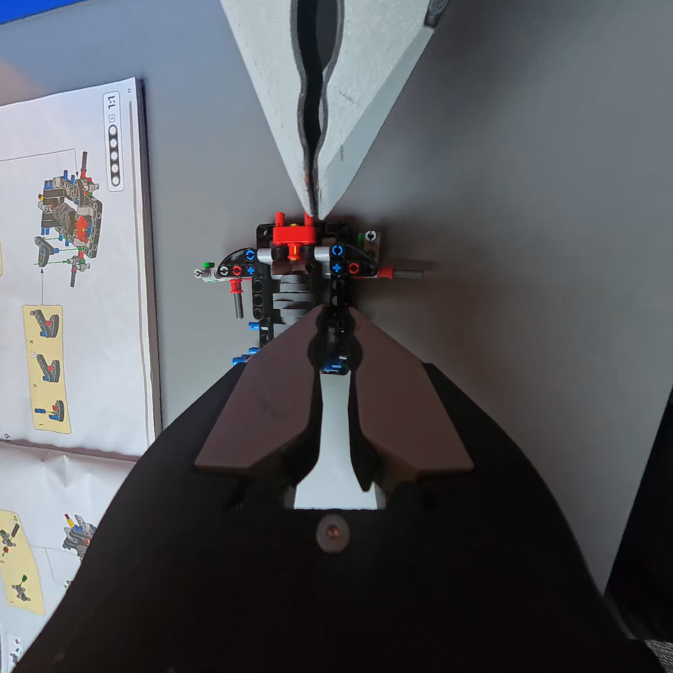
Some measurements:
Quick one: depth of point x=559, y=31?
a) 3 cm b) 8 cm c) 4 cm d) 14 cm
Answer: d
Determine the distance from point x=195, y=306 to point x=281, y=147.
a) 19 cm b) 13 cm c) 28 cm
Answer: b
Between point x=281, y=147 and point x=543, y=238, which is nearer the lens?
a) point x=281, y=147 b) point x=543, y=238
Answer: a
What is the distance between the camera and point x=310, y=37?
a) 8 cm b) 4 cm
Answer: a
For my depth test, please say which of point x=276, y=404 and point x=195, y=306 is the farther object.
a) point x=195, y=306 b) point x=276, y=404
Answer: a
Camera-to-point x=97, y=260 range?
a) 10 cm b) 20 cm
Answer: b
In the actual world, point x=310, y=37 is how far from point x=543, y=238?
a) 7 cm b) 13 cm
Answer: b
